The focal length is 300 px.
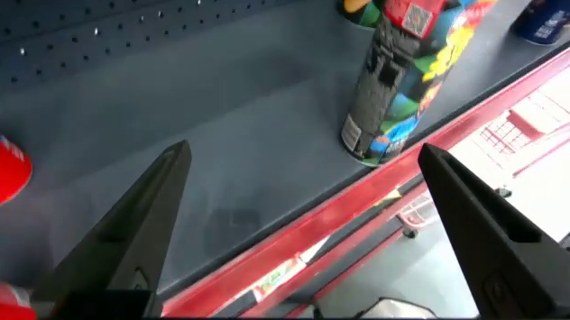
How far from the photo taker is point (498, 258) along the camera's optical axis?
0.08 m

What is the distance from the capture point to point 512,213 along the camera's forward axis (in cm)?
9.0

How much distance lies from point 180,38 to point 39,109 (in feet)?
0.60

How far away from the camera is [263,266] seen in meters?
0.26

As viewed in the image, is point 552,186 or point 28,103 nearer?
point 28,103

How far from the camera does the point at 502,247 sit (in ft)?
0.27

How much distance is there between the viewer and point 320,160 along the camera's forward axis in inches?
11.81

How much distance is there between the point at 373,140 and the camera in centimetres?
27.5

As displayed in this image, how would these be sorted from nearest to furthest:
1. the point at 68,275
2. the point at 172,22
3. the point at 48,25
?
the point at 68,275
the point at 48,25
the point at 172,22

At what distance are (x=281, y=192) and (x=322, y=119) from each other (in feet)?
0.34

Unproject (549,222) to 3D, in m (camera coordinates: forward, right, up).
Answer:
(1.321, 1.185, -0.279)

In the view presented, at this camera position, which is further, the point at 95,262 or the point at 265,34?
the point at 265,34

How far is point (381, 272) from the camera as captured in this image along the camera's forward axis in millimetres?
1170

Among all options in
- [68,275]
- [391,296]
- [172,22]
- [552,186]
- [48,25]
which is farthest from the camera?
[552,186]

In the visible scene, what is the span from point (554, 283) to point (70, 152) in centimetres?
35.3

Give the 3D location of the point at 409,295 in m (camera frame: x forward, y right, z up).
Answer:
(1.142, 0.483, -0.528)

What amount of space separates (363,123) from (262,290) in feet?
1.52

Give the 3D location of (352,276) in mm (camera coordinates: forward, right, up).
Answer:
(1146, 262, -454)

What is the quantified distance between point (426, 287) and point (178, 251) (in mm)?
1210

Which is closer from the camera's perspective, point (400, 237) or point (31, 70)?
point (31, 70)

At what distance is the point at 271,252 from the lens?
0.840 feet

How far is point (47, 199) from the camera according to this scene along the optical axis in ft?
0.86

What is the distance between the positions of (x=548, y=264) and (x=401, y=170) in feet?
0.84
